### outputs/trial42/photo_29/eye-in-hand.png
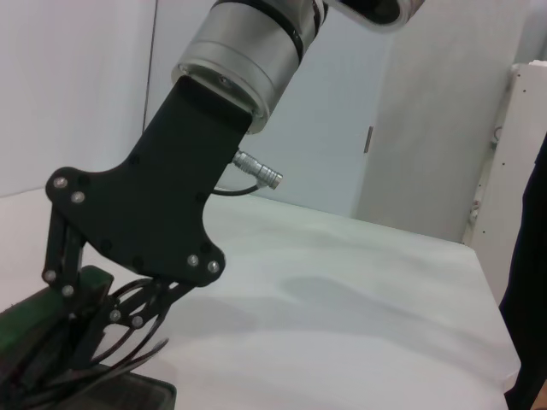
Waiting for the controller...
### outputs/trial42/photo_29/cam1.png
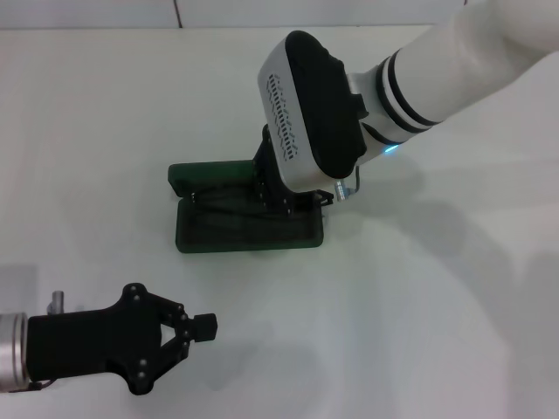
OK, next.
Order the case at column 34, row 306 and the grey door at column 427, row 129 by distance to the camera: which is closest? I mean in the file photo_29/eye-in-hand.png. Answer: The case.
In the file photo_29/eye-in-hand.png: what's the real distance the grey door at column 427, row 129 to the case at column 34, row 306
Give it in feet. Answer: 5.9 feet.
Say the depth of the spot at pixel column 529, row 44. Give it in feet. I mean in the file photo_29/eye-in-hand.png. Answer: 10.8 feet.
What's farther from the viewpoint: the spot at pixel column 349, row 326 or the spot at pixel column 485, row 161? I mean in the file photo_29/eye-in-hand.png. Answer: The spot at pixel column 485, row 161.
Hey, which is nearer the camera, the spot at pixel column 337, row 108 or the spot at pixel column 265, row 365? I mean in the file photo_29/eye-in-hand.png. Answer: The spot at pixel column 265, row 365.
